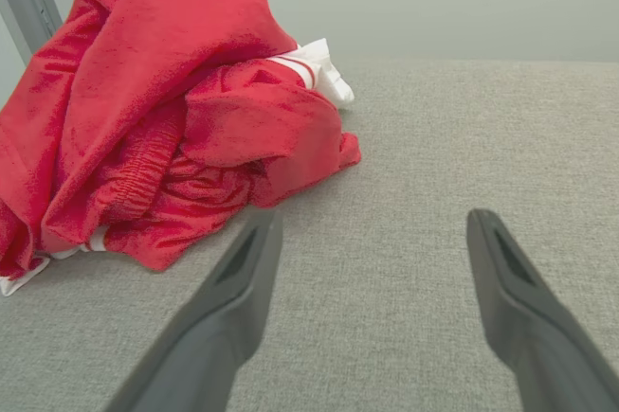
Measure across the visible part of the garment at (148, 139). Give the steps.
Real size ~ 15.5 cm
Edge pixels: (73, 3), (202, 237)
Apparent size = sqrt((202 - 73)**2 + (237 - 3)**2) = 267 px
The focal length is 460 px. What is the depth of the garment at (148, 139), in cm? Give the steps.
Depth = focal length * real size / apparent size = 460 * 15.5 / 267 = 26.7 cm
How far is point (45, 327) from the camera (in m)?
0.240
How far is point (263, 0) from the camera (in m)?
0.271
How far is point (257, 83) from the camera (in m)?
0.230
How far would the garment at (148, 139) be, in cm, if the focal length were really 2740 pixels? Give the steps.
Depth = focal length * real size / apparent size = 2740 * 15.5 / 267 = 159.1 cm
